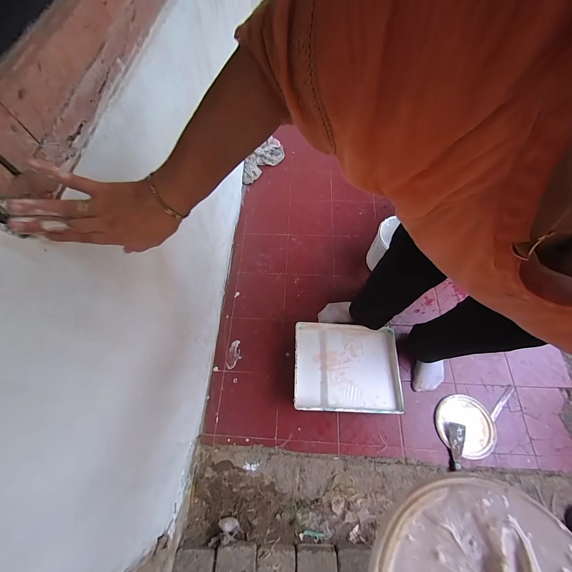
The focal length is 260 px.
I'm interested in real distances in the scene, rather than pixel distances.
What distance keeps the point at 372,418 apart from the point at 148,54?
1.103m

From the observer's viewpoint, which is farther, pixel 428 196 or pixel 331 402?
pixel 331 402

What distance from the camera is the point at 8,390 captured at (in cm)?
29.4

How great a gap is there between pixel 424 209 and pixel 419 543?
302 mm

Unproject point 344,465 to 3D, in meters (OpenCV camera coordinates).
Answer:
(0.184, 0.559, 0.814)

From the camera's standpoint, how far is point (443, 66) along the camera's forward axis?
0.551ft

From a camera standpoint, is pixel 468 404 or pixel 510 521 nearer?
pixel 510 521

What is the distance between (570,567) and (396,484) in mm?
717

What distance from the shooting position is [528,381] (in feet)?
2.919

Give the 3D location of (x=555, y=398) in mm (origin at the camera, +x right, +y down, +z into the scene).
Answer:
(902, 377, 872)

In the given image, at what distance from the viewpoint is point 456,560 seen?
0.210 m

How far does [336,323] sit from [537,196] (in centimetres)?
76.8

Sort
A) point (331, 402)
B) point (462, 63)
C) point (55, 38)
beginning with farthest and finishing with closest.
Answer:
1. point (331, 402)
2. point (55, 38)
3. point (462, 63)

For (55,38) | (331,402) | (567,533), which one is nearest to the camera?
(567,533)

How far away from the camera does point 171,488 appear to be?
2.231 feet

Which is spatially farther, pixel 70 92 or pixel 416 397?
pixel 416 397

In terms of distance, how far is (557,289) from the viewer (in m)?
0.251

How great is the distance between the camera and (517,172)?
0.660ft

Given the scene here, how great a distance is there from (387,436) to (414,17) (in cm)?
97.1

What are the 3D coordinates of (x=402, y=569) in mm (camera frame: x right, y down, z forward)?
(93, 225, 207)

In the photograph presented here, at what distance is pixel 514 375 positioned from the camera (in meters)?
0.903

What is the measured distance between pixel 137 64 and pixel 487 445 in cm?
132.2

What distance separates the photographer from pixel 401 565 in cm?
20.8
